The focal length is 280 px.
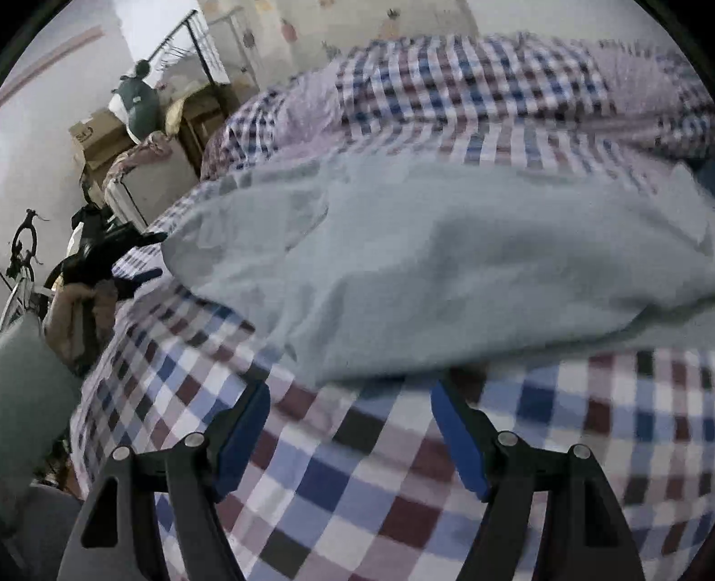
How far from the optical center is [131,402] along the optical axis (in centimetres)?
20.9

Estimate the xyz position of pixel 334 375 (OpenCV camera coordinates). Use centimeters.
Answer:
(-1.6, 5.8, 18.7)

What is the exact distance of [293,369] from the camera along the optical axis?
0.688ft

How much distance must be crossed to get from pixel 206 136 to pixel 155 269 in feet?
3.600

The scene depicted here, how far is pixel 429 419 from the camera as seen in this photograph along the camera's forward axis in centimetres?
15.7

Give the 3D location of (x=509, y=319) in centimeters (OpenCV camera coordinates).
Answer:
(10.3, 1.8, 17.0)

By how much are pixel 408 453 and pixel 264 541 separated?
0.108 m

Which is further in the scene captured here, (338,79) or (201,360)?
(338,79)

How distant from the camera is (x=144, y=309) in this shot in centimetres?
35.1

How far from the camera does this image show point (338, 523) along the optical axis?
11.5 centimetres

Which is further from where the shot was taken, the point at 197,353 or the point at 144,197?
the point at 144,197

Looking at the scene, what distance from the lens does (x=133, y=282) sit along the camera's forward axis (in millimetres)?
363

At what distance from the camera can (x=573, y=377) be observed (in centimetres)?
14.2

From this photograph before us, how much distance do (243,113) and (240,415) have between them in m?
0.951

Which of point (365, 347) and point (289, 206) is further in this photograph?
point (289, 206)

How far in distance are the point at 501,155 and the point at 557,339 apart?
0.333 m

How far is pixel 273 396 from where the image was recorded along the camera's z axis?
0.195m

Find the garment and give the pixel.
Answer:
(447,266)
